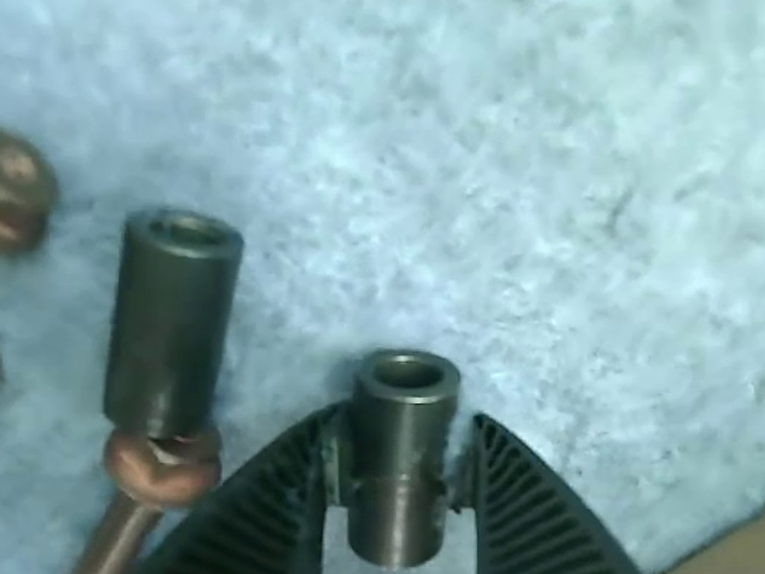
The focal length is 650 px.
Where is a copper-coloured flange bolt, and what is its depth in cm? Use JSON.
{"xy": [6, 184], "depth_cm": 9.5}
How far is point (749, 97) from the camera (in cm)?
10.5
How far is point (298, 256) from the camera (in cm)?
11.3
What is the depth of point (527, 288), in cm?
11.6
